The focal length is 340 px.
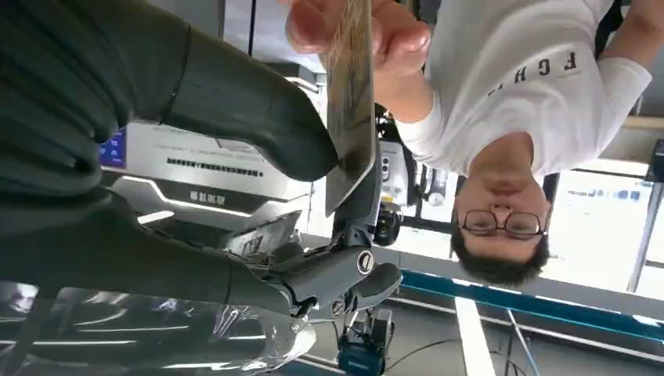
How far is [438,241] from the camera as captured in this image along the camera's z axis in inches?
212.36

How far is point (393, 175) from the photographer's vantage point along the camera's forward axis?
6.086ft
